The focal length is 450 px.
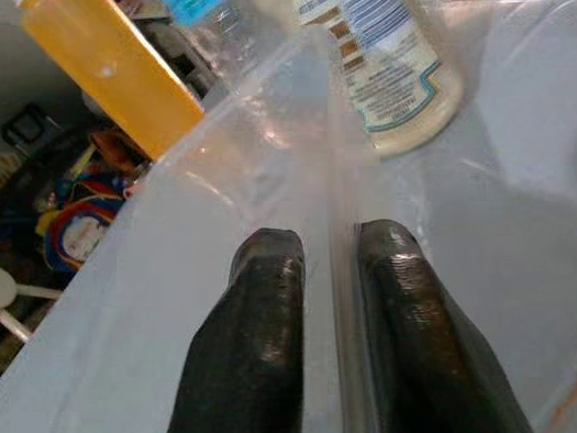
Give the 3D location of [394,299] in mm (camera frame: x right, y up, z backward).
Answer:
(16, -12, -67)

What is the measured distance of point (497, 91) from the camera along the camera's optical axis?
18.6cm

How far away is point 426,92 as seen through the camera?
18.5cm

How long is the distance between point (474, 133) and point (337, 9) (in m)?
0.072

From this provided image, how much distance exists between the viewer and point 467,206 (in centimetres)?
15.4

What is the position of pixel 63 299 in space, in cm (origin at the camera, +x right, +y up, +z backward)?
(-17.3, -6.4, -34.5)

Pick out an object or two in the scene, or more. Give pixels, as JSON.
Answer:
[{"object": "clear plastic tray", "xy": [270, 130]}]

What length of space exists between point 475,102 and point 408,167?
0.040 m

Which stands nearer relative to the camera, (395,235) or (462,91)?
(395,235)

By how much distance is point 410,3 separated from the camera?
0.169 meters

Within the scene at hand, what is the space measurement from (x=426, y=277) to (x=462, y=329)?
11mm

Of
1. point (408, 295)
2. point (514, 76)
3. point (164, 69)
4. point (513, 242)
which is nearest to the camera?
point (408, 295)

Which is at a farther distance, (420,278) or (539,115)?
(539,115)

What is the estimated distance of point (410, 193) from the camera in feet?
0.581

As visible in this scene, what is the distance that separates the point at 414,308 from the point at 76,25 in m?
0.255

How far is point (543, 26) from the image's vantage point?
200mm

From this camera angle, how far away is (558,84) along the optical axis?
0.551ft

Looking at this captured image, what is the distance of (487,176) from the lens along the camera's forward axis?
0.157m
